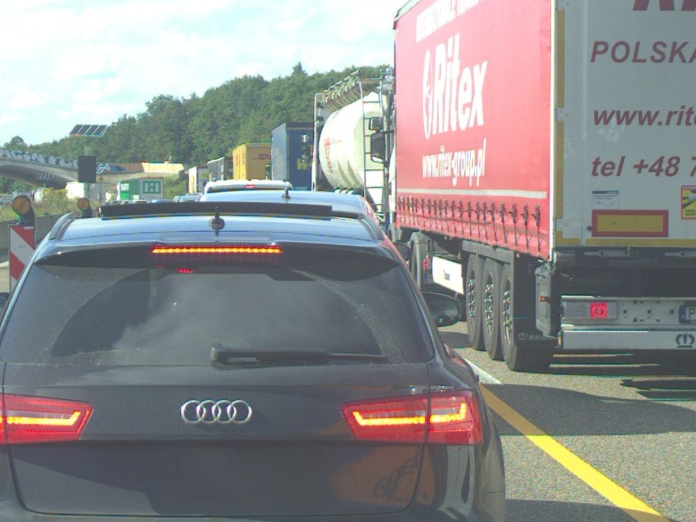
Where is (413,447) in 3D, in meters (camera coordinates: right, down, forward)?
(0.19, 0.54, 6.51)

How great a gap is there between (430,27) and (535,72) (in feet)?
32.6

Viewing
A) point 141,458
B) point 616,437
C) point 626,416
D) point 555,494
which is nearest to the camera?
point 141,458

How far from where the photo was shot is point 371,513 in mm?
6397

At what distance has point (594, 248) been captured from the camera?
16.3 metres

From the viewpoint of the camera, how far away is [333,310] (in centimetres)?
655

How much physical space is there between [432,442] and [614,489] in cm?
542

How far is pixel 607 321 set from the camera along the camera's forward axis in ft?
54.5

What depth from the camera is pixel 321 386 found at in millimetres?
6479

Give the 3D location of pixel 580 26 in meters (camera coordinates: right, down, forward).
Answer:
(1.66, -1.66, 15.99)

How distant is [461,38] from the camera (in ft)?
80.1

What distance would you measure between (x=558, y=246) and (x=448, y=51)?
9.02 metres

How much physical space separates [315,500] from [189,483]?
370 millimetres

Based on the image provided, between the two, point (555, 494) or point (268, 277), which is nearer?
point (268, 277)

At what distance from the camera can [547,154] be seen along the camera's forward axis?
1767 cm

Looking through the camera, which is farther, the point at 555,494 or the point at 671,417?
the point at 671,417

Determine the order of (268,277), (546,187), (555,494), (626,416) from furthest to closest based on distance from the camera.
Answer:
(546,187)
(626,416)
(555,494)
(268,277)

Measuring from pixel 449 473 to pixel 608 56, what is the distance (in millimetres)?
10208

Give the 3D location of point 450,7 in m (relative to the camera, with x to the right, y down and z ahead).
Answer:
(1.15, -2.82, 25.03)

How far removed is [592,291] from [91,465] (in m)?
10.7

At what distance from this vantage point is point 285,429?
6423 millimetres

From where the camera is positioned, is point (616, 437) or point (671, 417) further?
point (671, 417)

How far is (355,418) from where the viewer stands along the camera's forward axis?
6.45 meters
